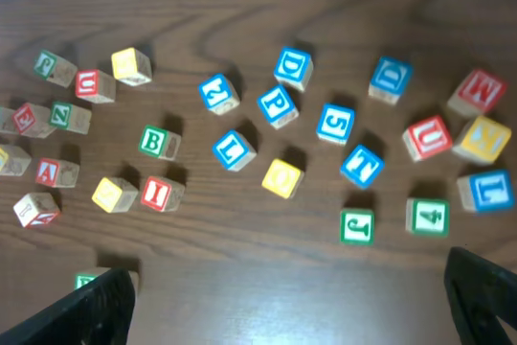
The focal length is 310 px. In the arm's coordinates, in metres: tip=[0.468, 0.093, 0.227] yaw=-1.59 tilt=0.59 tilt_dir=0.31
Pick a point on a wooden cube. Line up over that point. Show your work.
Wooden cube: pixel (35, 209)
Spot straight below the gripper: (326, 233)
Error right in the picture: about -0.336 m
Error up in the picture: about 0.021 m
Picture right, in the arm's axes = (cos(yaw), sin(yaw)) = (cos(-1.59), sin(-1.59)) = (-0.019, -1.000)
Picture up, in the arm's axes = (-sin(yaw), cos(yaw)) = (1.000, -0.019)
Move = error right * picture right + error up * picture up = -0.336 * (-0.019, -1.000) + 0.021 * (1.000, -0.019) = (0.027, 0.336) m
Goal = tip + move = (0.468, 0.093) + (0.027, 0.336) = (0.495, 0.429) m
Length of the move = sqrt(0.027^2 + 0.336^2) = 0.337 m
Lined up to begin with (within 0.02 m)? 0.337 >= 0.02, so no
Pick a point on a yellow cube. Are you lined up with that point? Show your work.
Yellow cube: pixel (284, 175)
Spot straight below the gripper: (326, 233)
Error right in the picture: about -0.037 m
Error up in the picture: about 0.056 m
Picture right, in the arm's axes = (cos(yaw), sin(yaw)) = (cos(-1.59), sin(-1.59)) = (-0.019, -1.000)
Picture up, in the arm's axes = (-sin(yaw), cos(yaw)) = (1.000, -0.019)
Move = error right * picture right + error up * picture up = -0.037 * (-0.019, -1.000) + 0.056 * (1.000, -0.019) = (0.057, 0.036) m
Goal = tip + move = (0.468, 0.093) + (0.057, 0.036) = (0.525, 0.129) m
Length of the move = sqrt(0.057^2 + 0.036^2) = 0.067 m
Lined up (within 0.02 m)? 0.067 >= 0.02, so no
